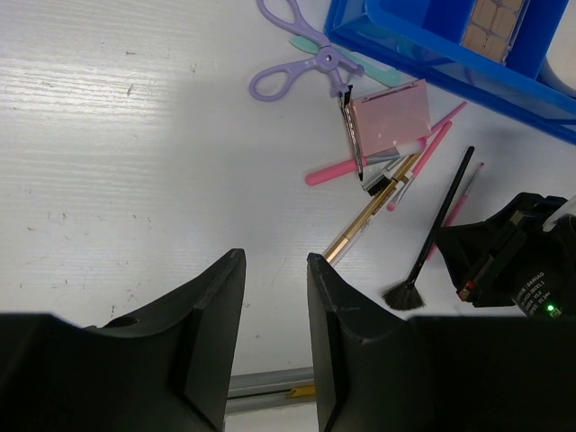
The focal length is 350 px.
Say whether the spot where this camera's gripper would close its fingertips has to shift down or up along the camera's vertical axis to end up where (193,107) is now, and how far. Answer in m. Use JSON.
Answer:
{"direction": "up", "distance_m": 0.105}

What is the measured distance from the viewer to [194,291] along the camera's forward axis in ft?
0.322

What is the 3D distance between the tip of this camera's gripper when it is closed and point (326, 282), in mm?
47

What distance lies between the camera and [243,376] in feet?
1.205

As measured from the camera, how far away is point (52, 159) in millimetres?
261

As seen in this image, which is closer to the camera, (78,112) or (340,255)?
(78,112)

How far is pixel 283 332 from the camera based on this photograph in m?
0.365

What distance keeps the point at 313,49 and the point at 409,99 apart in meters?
0.099

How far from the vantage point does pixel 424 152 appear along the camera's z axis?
34.6cm

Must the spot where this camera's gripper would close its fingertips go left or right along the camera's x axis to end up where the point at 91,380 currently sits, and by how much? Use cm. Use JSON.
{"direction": "left", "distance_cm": 1.9}

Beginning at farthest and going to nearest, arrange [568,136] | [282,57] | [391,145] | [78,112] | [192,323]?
[568,136], [391,145], [282,57], [78,112], [192,323]

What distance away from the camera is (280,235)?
1.085ft

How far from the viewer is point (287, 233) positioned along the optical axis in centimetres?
33.2

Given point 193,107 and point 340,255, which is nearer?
point 193,107

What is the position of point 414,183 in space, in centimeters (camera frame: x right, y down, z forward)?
(12.7, -3.6, 35.5)

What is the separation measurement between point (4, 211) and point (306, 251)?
24.7cm

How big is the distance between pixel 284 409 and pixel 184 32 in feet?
1.240

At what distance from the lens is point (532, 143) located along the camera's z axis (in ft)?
1.258

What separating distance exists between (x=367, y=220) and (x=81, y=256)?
0.258m

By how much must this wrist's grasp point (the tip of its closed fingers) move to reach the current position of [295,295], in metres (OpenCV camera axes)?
(0.014, 0.060, 0.206)

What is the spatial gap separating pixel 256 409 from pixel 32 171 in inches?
12.14

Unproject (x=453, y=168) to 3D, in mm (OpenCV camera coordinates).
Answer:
(171, -52, 364)

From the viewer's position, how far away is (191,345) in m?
0.076

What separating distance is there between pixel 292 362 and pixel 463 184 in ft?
0.865

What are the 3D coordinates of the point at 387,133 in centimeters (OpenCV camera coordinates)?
(9.1, -7.8, 32.2)

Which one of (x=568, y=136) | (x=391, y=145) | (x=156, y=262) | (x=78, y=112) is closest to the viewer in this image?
(x=78, y=112)

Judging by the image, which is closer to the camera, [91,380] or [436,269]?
[91,380]
